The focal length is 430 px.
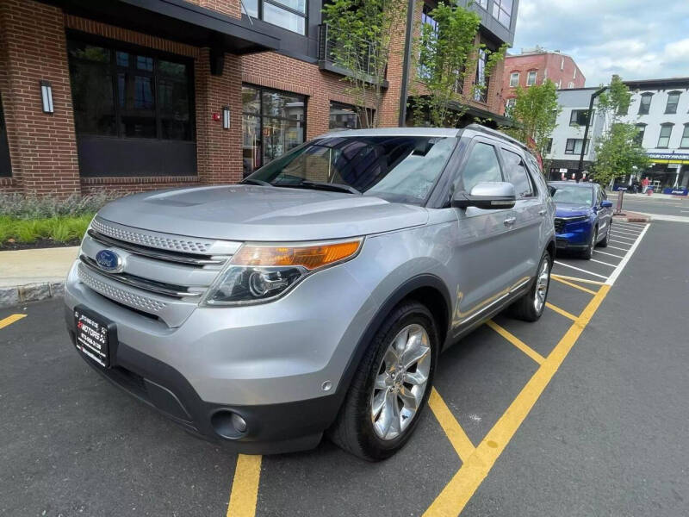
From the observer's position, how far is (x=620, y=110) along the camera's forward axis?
2370 centimetres

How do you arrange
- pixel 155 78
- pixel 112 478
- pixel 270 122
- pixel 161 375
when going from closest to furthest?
pixel 161 375, pixel 112 478, pixel 155 78, pixel 270 122

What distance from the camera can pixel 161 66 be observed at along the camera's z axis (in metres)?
9.30

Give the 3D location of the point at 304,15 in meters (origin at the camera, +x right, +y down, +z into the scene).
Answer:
(-1.13, -6.83, 12.16)

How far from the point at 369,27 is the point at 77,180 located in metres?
6.32

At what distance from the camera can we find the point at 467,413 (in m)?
2.95

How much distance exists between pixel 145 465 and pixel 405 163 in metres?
2.36

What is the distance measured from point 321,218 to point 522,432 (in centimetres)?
193

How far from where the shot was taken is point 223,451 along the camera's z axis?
7.98 feet

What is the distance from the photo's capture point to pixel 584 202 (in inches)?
384

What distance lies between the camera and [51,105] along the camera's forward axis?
7488 mm

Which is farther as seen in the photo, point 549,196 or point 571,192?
point 571,192

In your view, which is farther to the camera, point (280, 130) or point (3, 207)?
point (280, 130)

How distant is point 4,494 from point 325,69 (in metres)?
12.6

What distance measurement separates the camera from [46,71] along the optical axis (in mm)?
7391

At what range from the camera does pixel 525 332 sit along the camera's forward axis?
4.58 metres

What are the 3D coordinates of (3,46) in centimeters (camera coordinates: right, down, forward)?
(-564, -349, 713)

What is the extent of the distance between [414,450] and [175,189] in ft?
7.33

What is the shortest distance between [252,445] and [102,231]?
136cm

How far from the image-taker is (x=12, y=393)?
2861mm

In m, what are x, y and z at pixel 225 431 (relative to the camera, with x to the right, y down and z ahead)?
(-0.50, 0.72, 1.81)

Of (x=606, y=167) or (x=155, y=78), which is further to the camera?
(x=606, y=167)

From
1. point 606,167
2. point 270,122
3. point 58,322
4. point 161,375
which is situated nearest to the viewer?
point 161,375
